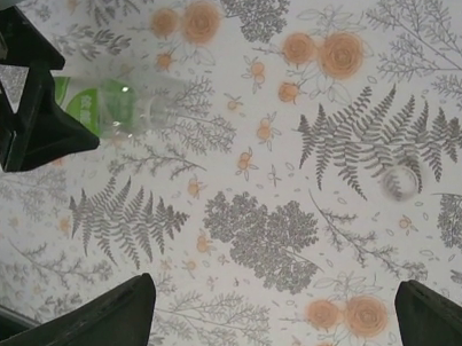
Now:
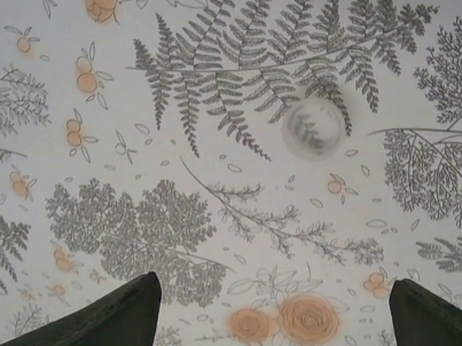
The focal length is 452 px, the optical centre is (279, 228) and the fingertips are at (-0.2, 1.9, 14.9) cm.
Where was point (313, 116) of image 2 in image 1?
[400, 177]
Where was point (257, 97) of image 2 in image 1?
[367, 160]
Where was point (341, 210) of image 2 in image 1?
[405, 239]
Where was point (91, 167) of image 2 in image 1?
[246, 184]
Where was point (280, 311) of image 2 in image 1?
[347, 305]
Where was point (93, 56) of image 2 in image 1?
[273, 119]
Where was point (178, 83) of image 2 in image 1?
[320, 143]
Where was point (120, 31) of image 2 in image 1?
[295, 108]
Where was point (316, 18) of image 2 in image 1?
[413, 123]
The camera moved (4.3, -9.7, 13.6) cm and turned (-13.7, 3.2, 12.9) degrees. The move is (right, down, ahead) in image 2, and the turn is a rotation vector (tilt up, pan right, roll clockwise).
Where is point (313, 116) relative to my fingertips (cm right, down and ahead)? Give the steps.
Match in image 1: (400, 177)
Lens distortion: small
Corrected for the turn = (400, 177) rotated by (13.7, -3.2, -12.9) degrees = (353, 40)
Parallax in y = 40 - 116 = -76 px
Pixels from centre = 40 - 228 = -188 px
Depth = (focal length × move down - pixels from centre × move ahead) / parallax = (452 × (-9.7) - (-188) × 13.6) / (-76) = (-4384.4 - (-2556.8)) / (-76) = -1827.6 / (-76) = 24.0 cm
Right of the camera = (x - centre x) × depth / focal length = (313 - 279) × 24.0 / 452 = 1.8 cm
Down from the camera = (y - centre y) × depth / focal length = (116 - 228) × 24.0 / 452 = -5.9 cm
Offset = (right, down, depth) - fingertips = (1.8, -5.9, 24.0) - (-0.2, 1.9, 14.9) = (2.0, -7.8, 9.1) cm
Would the fingertips close on that exact spot? no
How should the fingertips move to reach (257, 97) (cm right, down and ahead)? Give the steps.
Match in image 1: (367, 160)
Lens distortion: small
Corrected for the turn = (367, 160) rotated by (13.7, -3.2, -12.9) degrees = (315, 28)
Parallax in y = 28 - 97 = -69 px
Pixels from centre = 28 - 228 = -200 px
Depth = (focal length × move down - pixels from centre × move ahead) / parallax = (452 × (-9.7) - (-200) × 13.6) / (-69) = (-4384.4 - (-2720)) / (-69) = -1664.4 / (-69) = 24.1 cm
Right of the camera = (x - centre x) × depth / focal length = (257 - 279) × 24.1 / 452 = -1.2 cm
Down from the camera = (y - centre y) × depth / focal length = (97 - 228) × 24.1 / 452 = -7.0 cm
Offset = (right, down, depth) - fingertips = (-1.2, -7.0, 24.1) - (-0.2, 1.9, 14.9) = (-1.0, -8.9, 9.2) cm
Would the fingertips close on that exact spot? no
